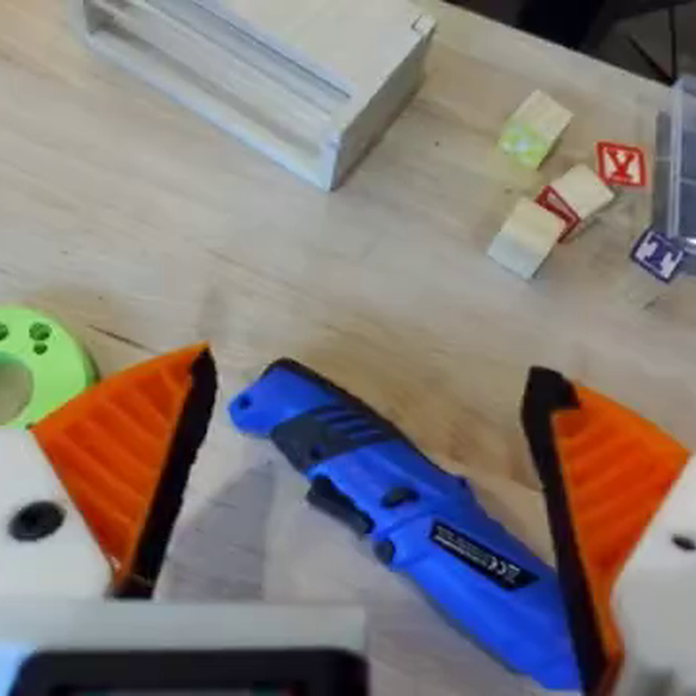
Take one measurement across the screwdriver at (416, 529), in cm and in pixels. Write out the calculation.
Actual size: about 5.2 cm
Edge pixels: (385, 566), (461, 478)
Size in the image = sqrt((461 - 385)^2 + (566 - 478)^2) = 116 px
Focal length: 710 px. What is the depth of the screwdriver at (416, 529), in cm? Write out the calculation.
Distance from the camera = focal length * actual size / size in the image = 710 * 5.2 / 116 = 31.8 cm
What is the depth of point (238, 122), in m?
0.421
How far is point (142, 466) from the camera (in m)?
0.166
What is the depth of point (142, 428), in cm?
17.4
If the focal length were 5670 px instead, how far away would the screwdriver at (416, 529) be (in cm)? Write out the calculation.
Distance from the camera = focal length * actual size / size in the image = 5670 * 5.2 / 116 = 254.2 cm
